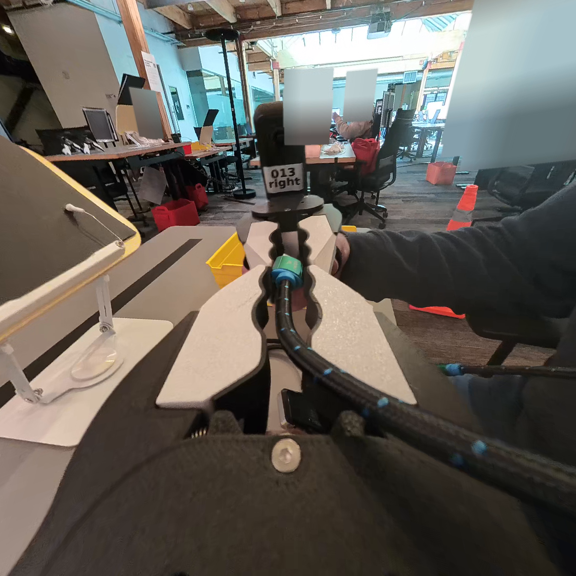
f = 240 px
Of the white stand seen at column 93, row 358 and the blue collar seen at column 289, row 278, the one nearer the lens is the blue collar.
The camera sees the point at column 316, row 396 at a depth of 73 mm.
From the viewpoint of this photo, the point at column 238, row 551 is 38 mm away.
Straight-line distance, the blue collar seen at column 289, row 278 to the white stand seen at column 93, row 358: 444 mm.
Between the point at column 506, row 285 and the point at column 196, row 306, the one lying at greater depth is the point at column 196, row 306.
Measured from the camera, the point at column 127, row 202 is 3999 mm away.
